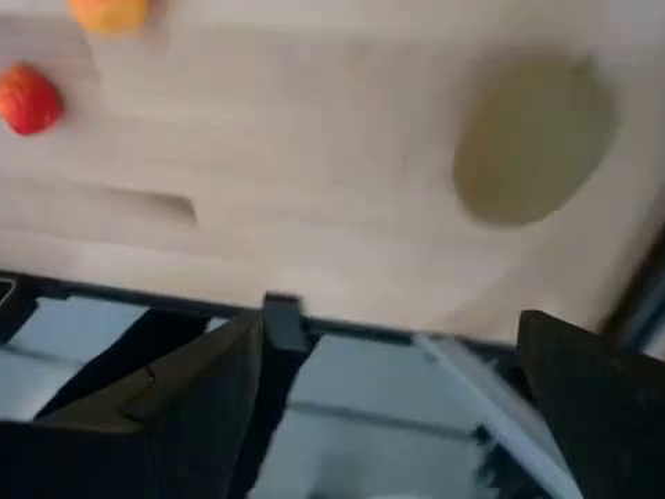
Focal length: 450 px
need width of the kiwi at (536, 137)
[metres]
My estimate is 0.09 m.
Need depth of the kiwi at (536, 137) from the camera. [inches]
It's roughly 8 in from the lens.
